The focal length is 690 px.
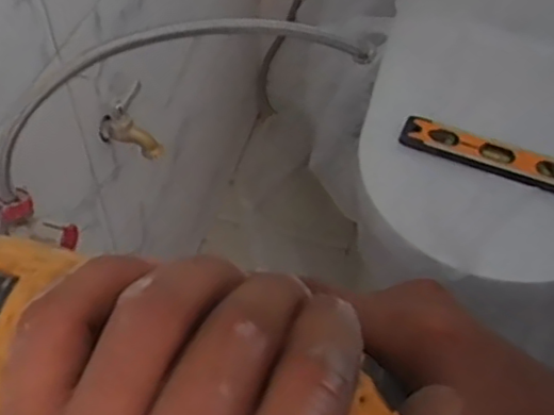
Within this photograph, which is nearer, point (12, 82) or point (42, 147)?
point (12, 82)

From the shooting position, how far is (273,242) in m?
1.179

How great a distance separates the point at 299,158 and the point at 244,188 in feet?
0.458

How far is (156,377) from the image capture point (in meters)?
0.162

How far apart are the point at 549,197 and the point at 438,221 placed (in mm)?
136

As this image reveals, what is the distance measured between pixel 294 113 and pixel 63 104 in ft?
2.078

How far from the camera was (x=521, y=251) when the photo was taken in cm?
73.7

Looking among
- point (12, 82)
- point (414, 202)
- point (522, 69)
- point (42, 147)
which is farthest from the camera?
point (522, 69)

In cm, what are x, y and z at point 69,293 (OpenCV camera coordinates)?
(-5.3, 2.2, 17.6)

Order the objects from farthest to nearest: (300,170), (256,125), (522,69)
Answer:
(256,125)
(300,170)
(522,69)

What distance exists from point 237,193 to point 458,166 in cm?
55.5

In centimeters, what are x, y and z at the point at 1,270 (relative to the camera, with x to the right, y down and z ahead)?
(-7.6, 1.8, 19.1)

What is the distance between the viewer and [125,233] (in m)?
0.880

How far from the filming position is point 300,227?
1.160 meters

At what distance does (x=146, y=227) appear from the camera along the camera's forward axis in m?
0.939

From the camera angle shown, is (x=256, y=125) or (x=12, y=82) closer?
(x=12, y=82)

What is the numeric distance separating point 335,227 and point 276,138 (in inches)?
8.71

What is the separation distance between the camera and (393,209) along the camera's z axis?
75.6cm

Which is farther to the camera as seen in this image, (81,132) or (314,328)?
(81,132)

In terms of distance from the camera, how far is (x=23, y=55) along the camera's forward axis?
582mm

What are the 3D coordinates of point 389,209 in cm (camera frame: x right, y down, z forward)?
(12.4, 0.2, 75.5)

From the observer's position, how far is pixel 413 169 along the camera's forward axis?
79.4 cm

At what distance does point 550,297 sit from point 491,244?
8.1 centimetres
